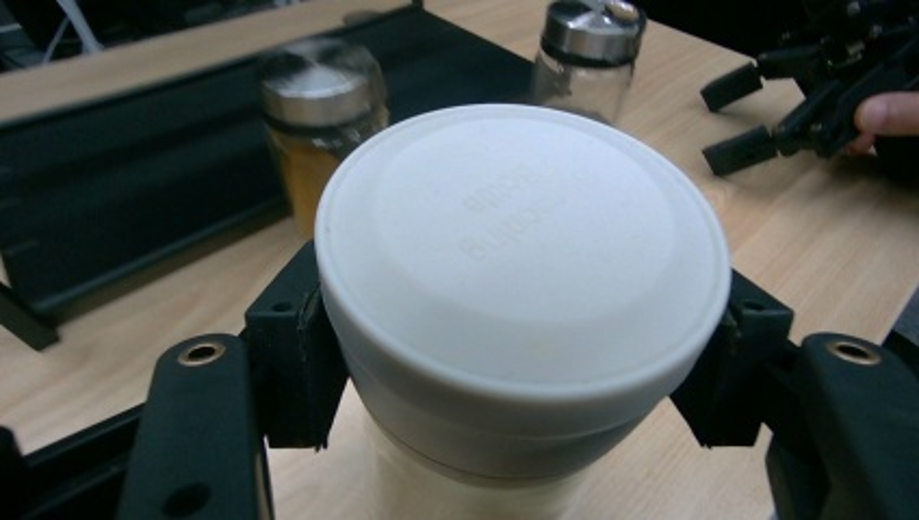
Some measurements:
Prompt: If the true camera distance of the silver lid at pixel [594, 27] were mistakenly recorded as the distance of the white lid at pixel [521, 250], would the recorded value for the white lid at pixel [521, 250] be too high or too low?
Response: too high

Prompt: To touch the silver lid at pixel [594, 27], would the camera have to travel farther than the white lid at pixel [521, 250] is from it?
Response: yes

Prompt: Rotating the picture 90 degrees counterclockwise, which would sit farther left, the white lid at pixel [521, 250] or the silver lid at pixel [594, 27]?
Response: the silver lid

